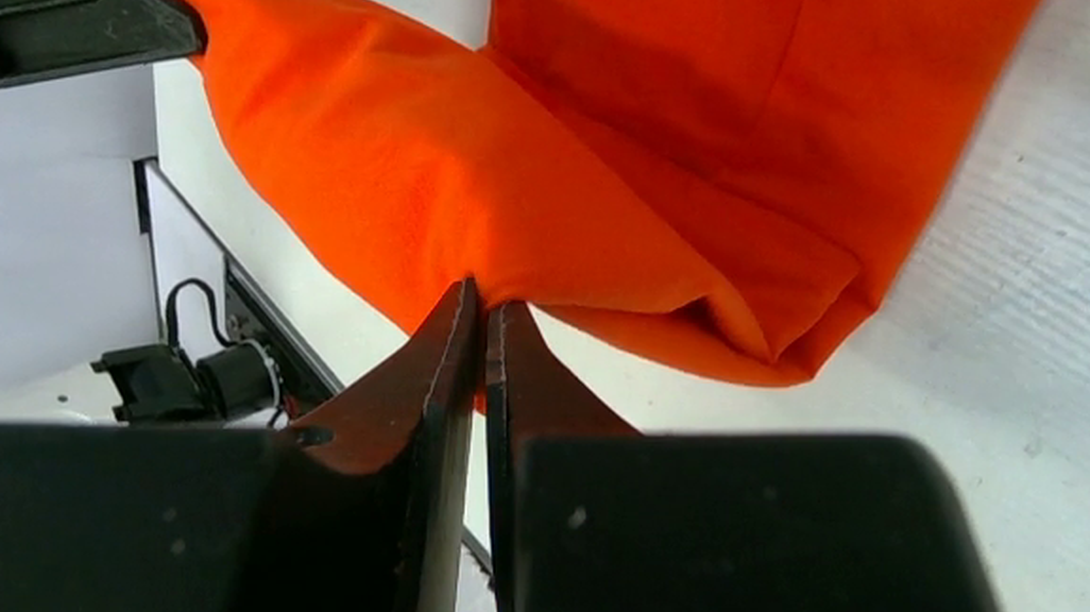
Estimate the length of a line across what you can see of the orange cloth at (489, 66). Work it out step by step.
True span ~ 23.6 cm
Opposite edges: (203, 66), (1000, 66)
Apparent span = 1000 - 203 = 797 px
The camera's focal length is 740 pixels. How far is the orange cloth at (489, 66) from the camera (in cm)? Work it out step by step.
Distance = focal length * true span / apparent span = 740 * 23.6 / 797 = 21.9 cm
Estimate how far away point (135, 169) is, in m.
0.83
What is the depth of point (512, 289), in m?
0.14
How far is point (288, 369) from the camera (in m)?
0.64
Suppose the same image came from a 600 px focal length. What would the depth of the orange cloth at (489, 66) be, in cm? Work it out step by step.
Distance = focal length * true span / apparent span = 600 * 23.6 / 797 = 17.8 cm
